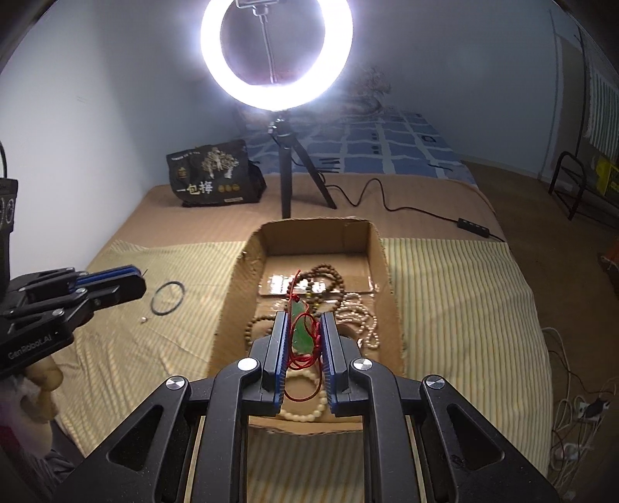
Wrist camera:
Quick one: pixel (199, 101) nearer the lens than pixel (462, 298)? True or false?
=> false
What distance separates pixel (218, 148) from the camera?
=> approximately 443 millimetres
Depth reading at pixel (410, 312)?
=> approximately 272 millimetres
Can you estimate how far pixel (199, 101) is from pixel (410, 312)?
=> approximately 1062 millimetres
